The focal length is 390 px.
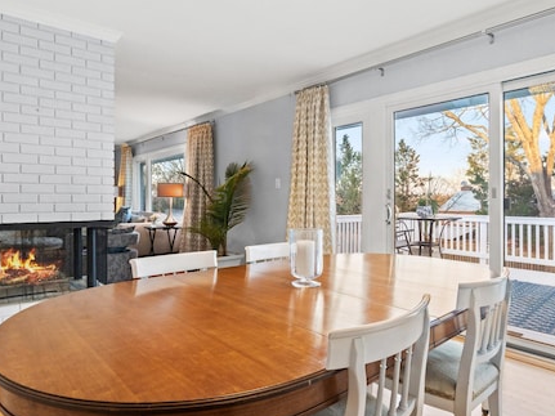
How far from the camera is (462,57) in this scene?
10.3 feet

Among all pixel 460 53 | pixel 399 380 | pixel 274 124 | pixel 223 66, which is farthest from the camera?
pixel 274 124

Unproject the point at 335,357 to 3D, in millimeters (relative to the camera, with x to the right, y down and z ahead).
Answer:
(120, 313, 828)

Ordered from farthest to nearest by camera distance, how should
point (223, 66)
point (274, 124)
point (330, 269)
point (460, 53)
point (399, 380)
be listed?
point (274, 124) → point (223, 66) → point (460, 53) → point (330, 269) → point (399, 380)

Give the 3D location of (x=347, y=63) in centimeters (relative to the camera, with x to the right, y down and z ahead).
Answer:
(67, -140, 388)

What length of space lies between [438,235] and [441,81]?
1303 mm

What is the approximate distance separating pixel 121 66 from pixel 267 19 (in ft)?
5.72

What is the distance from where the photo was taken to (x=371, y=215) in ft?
12.5

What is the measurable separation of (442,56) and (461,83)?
302 millimetres

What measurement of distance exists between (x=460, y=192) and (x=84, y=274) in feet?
10.4

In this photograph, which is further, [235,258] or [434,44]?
[235,258]

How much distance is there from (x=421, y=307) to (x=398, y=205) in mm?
2791

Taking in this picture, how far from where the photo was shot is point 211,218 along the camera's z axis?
17.2 feet

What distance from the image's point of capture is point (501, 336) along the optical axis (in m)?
1.62

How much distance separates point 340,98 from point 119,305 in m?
3.36

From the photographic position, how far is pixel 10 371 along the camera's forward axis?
80cm

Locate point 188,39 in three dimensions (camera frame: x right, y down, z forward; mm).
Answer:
(-738, -1391, 3216)

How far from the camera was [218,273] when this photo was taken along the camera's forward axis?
1875mm

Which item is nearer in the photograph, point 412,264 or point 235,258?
point 412,264

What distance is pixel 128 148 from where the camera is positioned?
876 cm

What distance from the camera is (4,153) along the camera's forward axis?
8.64 ft

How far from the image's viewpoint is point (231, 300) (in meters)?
1.40

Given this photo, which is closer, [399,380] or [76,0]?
[399,380]
